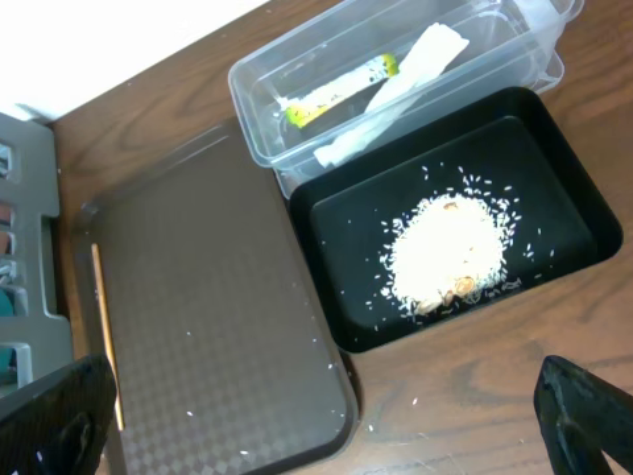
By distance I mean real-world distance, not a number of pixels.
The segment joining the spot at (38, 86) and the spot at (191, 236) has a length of 33cm.
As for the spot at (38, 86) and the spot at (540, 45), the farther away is the spot at (38, 86).
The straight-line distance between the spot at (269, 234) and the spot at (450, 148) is 22cm.
